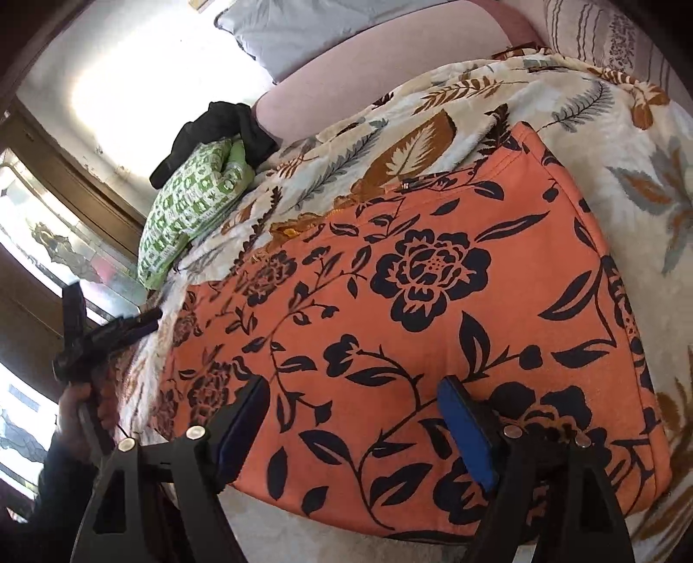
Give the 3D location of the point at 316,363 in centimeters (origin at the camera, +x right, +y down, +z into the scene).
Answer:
(-2.2, 3.7, 16.6)

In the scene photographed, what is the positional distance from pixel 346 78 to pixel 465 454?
0.651m

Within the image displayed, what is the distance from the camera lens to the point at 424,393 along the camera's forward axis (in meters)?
0.121

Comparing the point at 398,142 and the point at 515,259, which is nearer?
the point at 515,259

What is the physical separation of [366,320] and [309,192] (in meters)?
0.312

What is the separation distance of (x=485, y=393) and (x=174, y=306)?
0.638 metres

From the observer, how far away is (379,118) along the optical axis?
1.328 ft

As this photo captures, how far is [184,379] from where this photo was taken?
25.8 cm

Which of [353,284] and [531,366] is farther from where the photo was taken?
[353,284]

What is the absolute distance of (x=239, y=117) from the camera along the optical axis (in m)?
0.544

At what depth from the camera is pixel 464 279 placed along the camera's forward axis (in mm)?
141

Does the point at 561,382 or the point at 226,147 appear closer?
the point at 561,382

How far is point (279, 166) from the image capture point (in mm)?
565

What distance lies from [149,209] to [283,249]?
4.366ft

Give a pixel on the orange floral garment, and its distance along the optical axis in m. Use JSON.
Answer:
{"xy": [416, 329], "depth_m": 0.144}

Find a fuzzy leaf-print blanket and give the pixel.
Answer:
[641, 143]

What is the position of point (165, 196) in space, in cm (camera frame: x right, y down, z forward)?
(-51.6, -30.1, 56.1)

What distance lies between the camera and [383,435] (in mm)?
119

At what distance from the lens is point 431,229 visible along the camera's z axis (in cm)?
17.6
